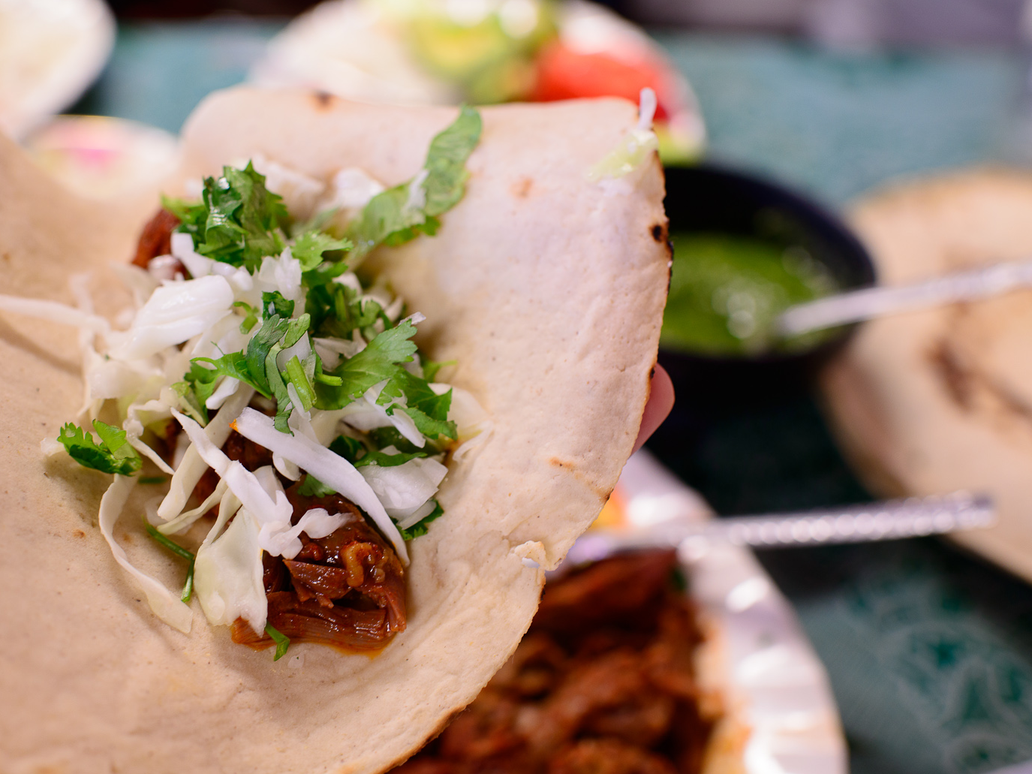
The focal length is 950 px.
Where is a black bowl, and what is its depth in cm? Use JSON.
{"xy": [769, 223], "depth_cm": 33.4}
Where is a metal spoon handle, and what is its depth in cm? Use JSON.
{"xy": [807, 525], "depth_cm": 25.9}
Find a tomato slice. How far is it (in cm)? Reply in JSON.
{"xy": [597, 76], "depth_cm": 44.7}
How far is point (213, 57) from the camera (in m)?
0.49
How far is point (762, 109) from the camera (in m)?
0.48
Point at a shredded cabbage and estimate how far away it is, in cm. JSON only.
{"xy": [321, 471], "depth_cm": 16.3}
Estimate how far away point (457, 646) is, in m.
0.16
